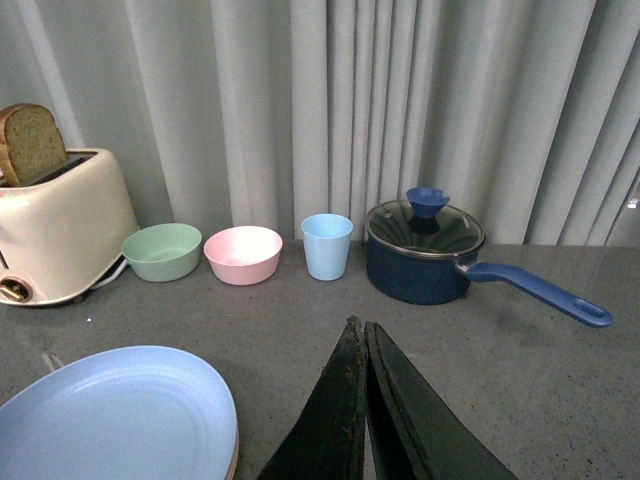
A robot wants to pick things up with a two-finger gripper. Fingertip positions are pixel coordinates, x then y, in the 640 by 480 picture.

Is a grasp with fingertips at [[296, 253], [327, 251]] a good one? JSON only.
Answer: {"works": false, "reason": "slips"}

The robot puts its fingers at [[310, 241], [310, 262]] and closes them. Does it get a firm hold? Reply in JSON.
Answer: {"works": true}

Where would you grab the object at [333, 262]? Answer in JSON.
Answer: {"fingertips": [[296, 252], [357, 254]]}

